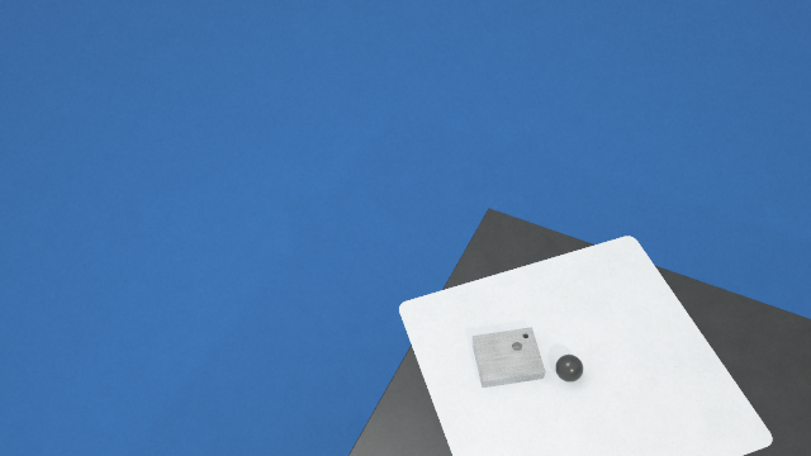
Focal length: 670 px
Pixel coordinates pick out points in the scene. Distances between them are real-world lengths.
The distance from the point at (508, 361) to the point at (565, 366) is 9 centimetres.
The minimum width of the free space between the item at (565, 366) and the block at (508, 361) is 2 centimetres.
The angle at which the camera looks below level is 51°.
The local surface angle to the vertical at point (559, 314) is 90°.
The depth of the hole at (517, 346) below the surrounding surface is 1 centimetre.
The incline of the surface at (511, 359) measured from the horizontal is 0°.
